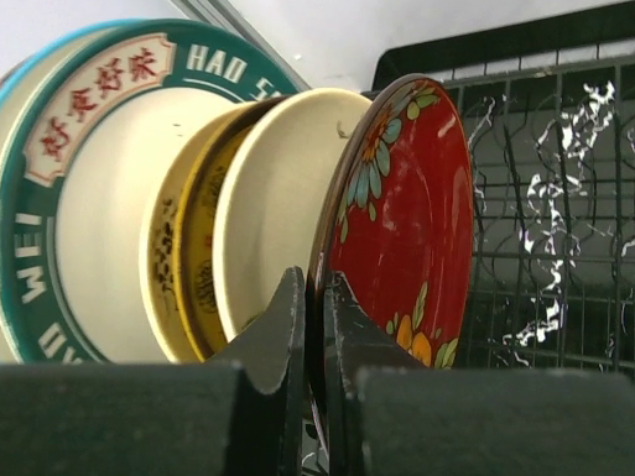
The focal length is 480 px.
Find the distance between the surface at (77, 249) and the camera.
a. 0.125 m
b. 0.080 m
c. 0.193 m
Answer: c
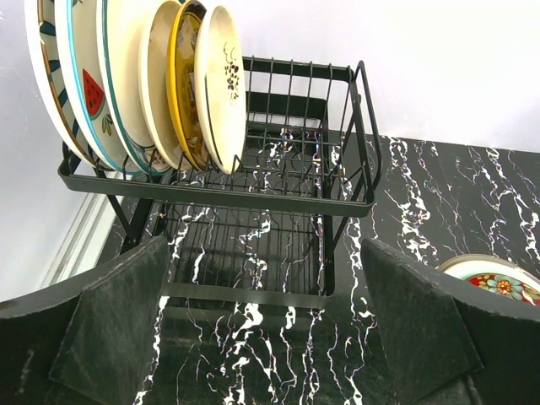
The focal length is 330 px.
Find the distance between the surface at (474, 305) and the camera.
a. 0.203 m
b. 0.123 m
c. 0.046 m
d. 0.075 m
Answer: d
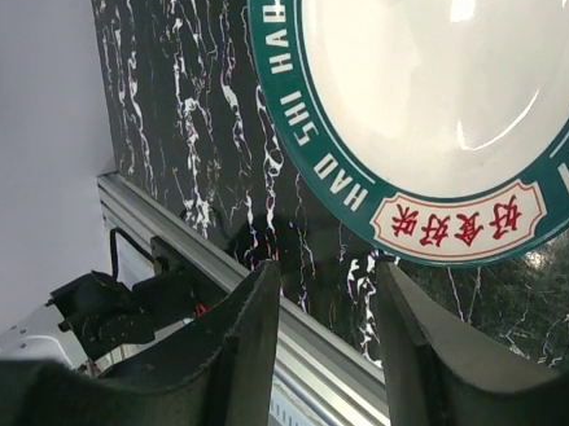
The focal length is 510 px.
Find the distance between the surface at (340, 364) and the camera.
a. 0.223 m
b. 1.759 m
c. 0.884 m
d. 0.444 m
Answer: d
